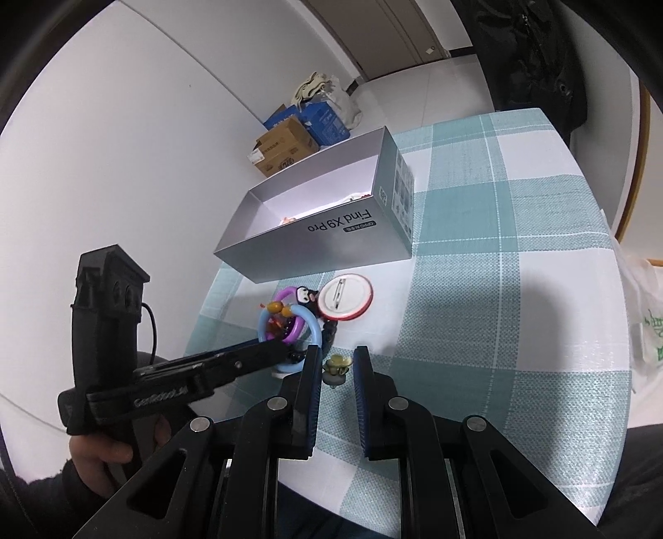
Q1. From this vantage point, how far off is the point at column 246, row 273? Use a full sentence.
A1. The camera is separated from the point at column 246, row 273 by 26.3 centimetres.

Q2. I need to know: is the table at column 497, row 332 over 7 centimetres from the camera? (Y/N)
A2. Y

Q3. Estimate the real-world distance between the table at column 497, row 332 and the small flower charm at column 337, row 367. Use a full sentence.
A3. Going straight from the table at column 497, row 332 to the small flower charm at column 337, row 367 covers 9.1 centimetres.

